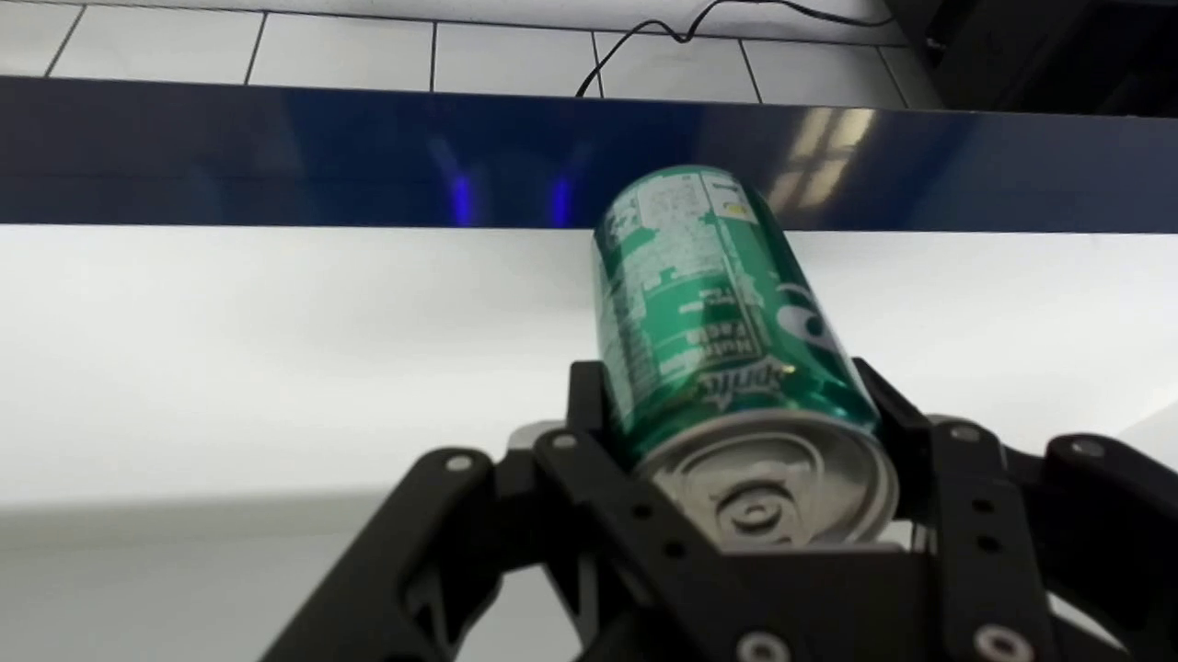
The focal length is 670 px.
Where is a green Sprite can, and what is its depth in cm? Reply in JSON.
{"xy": [746, 416], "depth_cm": 12.3}
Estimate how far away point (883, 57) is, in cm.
93.9
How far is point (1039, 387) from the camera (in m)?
0.376
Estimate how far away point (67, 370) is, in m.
0.280
